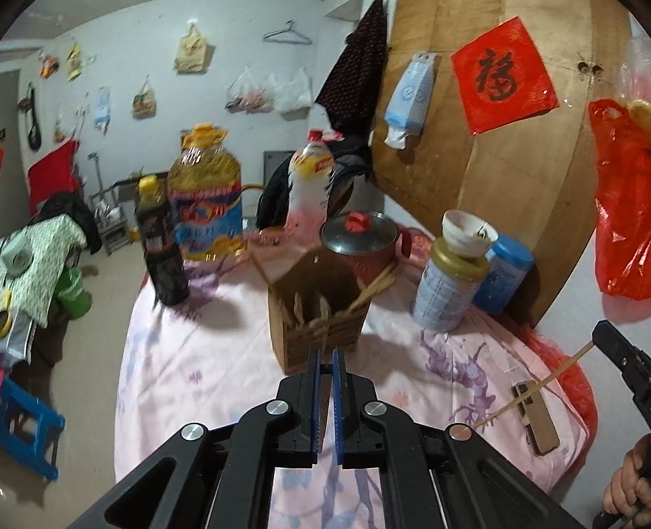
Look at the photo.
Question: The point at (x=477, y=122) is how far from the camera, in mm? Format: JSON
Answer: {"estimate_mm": 654}

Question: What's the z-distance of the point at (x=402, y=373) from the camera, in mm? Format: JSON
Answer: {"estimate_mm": 450}

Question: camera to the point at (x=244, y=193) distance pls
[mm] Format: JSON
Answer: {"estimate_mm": 2495}

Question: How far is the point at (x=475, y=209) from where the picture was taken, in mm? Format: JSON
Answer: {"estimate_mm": 735}

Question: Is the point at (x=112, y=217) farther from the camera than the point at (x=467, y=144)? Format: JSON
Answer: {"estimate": true}

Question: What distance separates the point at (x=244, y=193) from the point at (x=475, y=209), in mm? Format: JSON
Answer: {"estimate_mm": 2207}

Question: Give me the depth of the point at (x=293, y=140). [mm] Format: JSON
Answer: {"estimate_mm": 2407}

